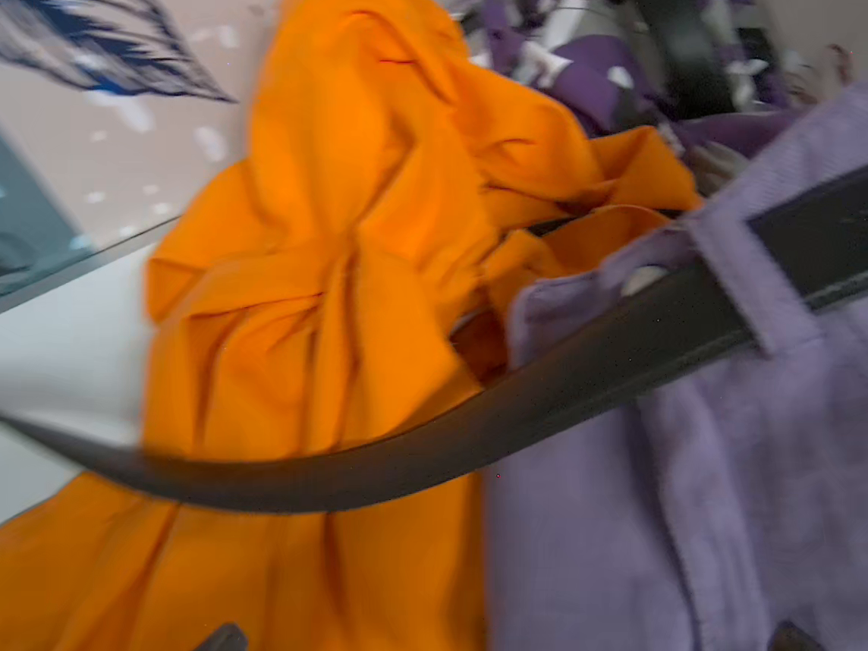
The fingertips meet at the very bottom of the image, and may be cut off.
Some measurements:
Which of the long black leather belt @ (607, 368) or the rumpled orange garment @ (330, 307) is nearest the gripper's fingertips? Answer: The long black leather belt
